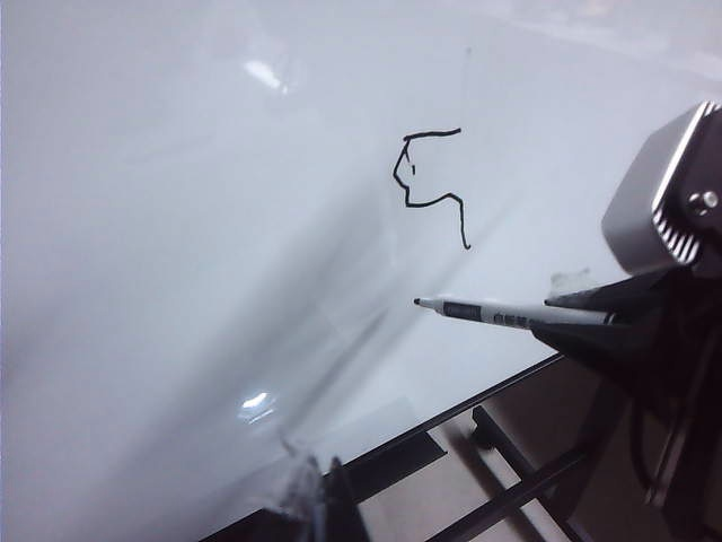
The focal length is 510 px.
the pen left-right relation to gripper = right
